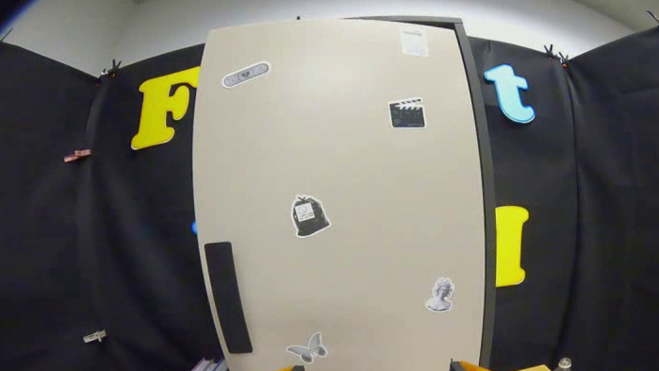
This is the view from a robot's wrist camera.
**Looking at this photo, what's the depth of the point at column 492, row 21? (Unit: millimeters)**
903 millimeters from the camera.

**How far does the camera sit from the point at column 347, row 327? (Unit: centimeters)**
29.0 centimeters from the camera.

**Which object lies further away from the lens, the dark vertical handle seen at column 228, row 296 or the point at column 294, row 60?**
The farther one is the point at column 294, row 60.

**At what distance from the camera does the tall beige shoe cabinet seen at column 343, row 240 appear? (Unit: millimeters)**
302 millimeters, roughly.

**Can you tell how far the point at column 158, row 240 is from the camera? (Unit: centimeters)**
The camera is 79.8 centimeters from the point at column 158, row 240.

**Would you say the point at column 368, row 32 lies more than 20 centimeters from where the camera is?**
Yes.

